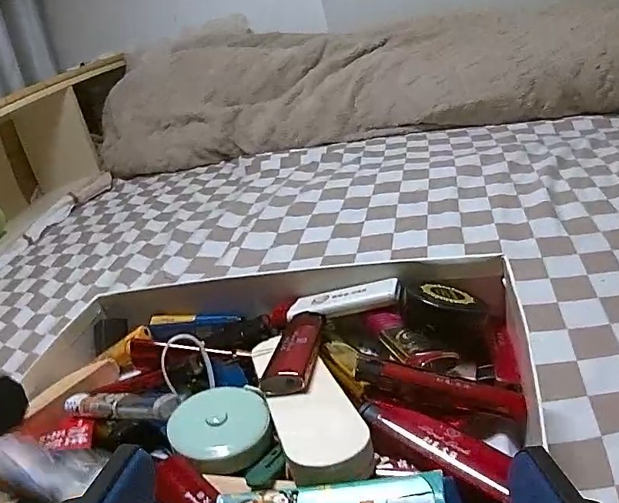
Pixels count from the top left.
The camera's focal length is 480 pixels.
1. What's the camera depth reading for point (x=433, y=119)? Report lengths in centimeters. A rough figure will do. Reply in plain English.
I'd say 86 centimeters.
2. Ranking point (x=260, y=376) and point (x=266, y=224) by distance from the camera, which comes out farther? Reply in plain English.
Farther: point (x=266, y=224)
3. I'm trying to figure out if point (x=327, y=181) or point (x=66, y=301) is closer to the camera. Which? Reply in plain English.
Point (x=66, y=301) is nearer the lens.
